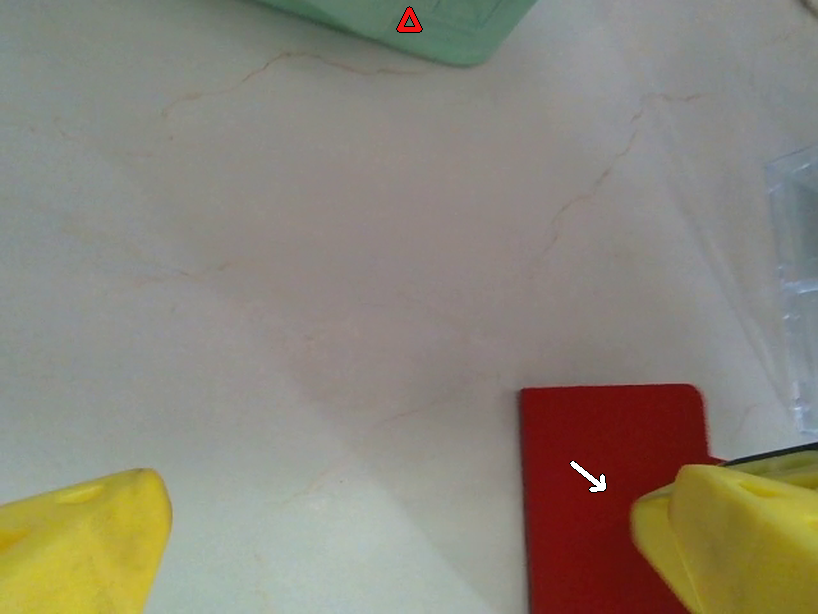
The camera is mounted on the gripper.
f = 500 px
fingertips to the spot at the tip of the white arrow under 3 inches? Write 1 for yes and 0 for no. 0
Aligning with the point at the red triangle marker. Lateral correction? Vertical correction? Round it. 0 inches to the left, 4 inches up
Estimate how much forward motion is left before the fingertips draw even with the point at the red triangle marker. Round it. Approx. 7 inches
